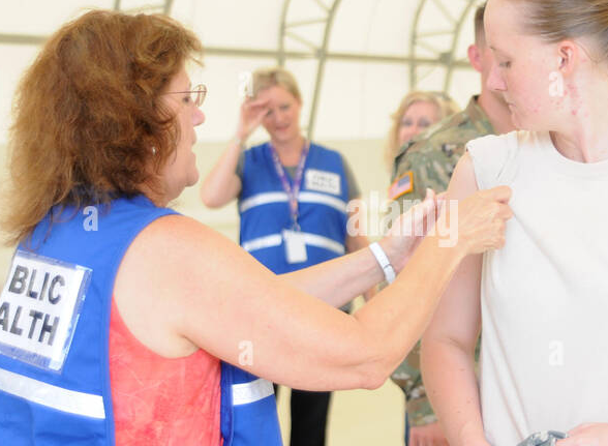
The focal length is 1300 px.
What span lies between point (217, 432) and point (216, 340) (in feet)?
0.57

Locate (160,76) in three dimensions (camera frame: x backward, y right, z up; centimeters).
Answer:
(-178, -19, 20)

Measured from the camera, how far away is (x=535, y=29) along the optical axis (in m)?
1.81

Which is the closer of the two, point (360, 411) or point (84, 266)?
point (84, 266)

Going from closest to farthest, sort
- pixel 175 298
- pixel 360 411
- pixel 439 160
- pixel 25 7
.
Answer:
pixel 175 298 < pixel 439 160 < pixel 360 411 < pixel 25 7

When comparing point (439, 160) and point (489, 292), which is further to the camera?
point (439, 160)

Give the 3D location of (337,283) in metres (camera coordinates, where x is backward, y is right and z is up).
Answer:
(-2.09, 0.05, -0.10)

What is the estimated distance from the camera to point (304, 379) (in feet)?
5.62

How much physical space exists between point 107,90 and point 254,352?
40cm

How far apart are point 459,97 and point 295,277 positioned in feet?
65.9

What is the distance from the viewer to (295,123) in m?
5.37

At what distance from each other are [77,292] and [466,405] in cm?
61

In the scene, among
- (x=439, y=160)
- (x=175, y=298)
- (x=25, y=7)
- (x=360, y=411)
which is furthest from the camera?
(x=25, y=7)

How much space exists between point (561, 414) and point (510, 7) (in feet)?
1.91

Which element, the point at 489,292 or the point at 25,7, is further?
the point at 25,7

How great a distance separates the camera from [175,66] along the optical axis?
1806mm

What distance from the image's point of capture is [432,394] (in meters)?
1.97

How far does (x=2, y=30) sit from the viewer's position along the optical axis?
12.7m

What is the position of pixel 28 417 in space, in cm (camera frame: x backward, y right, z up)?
(-169, -35, -25)

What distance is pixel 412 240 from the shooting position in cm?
208

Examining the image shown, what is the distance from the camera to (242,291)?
166cm

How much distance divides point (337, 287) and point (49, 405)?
585 millimetres

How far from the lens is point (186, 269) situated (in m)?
1.66
